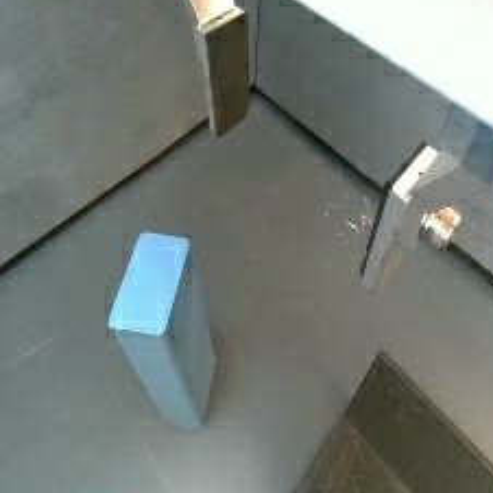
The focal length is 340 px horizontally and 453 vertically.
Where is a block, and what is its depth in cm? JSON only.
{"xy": [158, 317], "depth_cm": 14.7}
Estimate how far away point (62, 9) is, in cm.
24.9
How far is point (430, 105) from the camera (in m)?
0.262
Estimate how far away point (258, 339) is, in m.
0.252
